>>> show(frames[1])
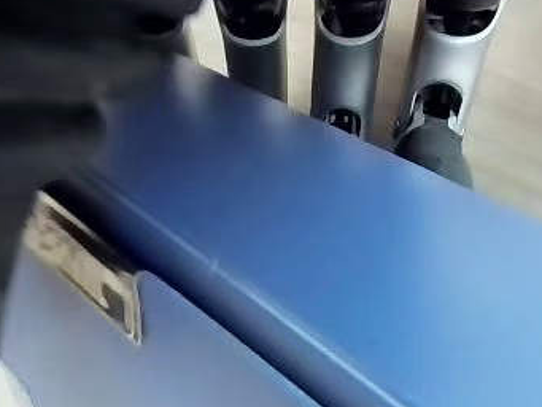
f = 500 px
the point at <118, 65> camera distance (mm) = 65
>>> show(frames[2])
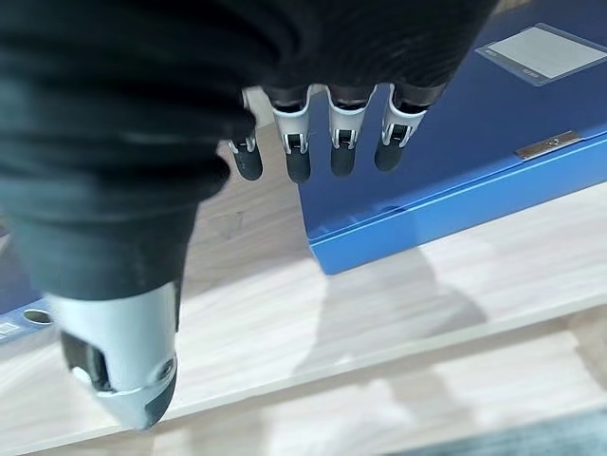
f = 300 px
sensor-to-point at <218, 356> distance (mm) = 248
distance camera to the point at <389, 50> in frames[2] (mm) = 66
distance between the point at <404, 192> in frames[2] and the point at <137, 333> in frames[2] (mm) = 201
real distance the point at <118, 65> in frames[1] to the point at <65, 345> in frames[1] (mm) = 69
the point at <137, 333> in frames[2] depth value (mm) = 84
